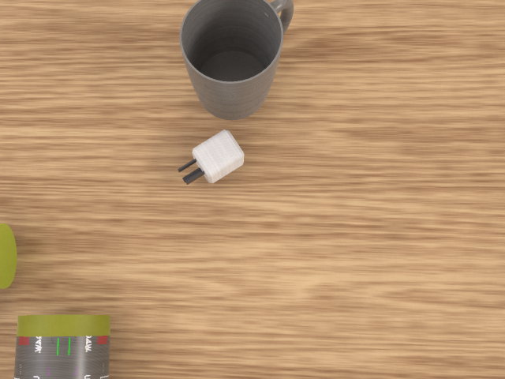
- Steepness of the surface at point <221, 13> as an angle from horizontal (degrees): 87
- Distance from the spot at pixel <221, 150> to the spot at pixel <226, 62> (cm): 9
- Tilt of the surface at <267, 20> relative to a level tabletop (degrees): 88
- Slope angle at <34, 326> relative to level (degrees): 21
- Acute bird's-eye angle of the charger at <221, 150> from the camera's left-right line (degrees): 33
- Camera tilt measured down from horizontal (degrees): 77
